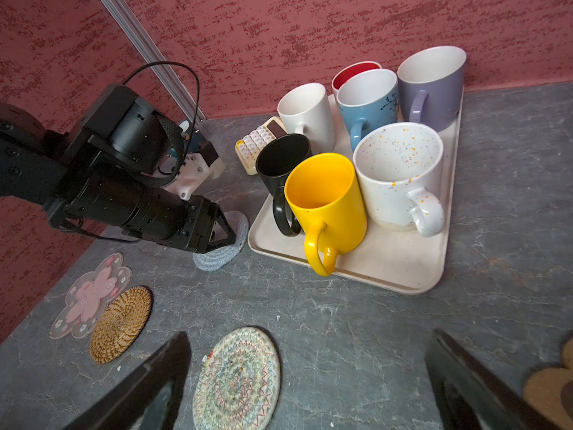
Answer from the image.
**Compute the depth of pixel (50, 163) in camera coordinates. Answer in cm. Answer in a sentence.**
I'd estimate 21 cm.

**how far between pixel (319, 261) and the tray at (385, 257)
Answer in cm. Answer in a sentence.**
My estimate is 10 cm.

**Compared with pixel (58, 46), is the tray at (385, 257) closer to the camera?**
Yep

